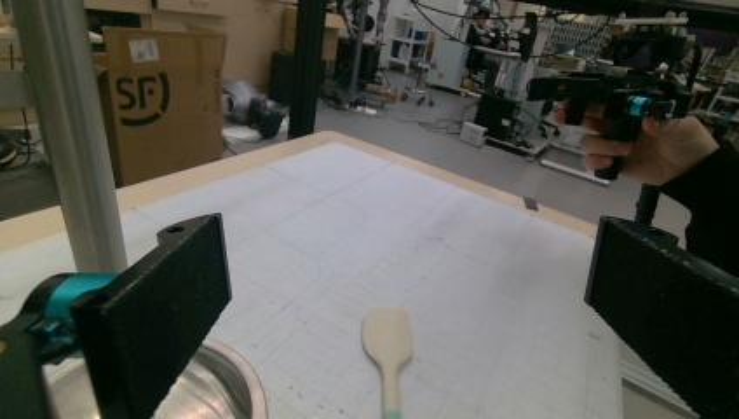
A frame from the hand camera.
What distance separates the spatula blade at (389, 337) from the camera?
I'd estimate 324 mm.

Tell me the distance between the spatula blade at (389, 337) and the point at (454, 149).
My estimate is 2943 mm.

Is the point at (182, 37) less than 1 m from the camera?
No.

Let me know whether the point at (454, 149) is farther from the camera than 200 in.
No.

